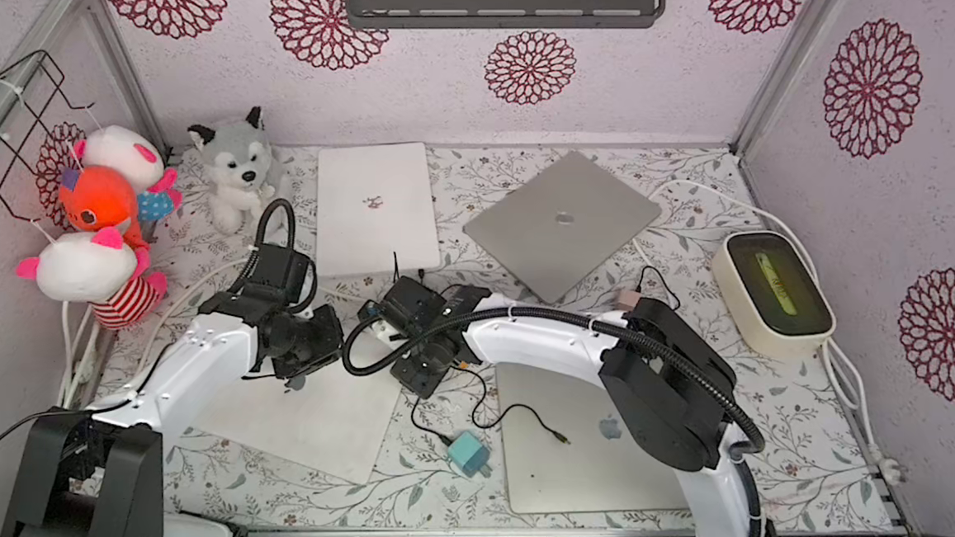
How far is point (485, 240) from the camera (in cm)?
108.8
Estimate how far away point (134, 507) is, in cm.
42.7
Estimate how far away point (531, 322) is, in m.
0.609
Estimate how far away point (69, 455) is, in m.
0.458
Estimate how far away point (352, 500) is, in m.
0.828
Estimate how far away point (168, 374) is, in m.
0.522
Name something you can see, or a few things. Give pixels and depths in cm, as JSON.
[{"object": "white pink plush striped", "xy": [103, 269], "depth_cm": 82.1}, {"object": "white pink plush top", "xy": [123, 148], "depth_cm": 95.2}]
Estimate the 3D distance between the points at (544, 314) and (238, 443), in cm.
51.0
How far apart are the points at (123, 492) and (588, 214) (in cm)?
87.7
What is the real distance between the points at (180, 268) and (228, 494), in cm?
40.3
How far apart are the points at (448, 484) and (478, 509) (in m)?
0.049
